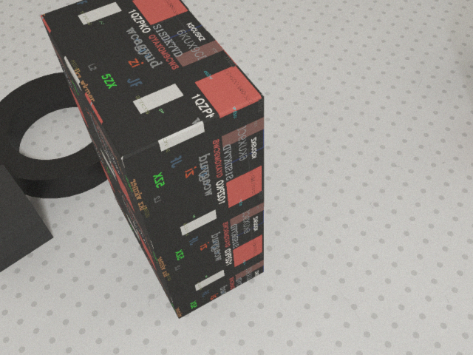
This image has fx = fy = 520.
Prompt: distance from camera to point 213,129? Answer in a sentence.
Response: As far as I can tell, point 213,129 is 22 centimeters from the camera.

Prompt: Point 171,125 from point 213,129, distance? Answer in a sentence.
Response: Going straight from point 171,125 to point 213,129 covers 2 centimeters.

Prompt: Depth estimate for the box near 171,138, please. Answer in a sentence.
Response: In this image, the depth of the box near 171,138 is roughly 21 centimeters.

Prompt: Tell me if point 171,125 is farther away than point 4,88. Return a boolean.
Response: false

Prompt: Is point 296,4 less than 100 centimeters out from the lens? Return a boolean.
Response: true

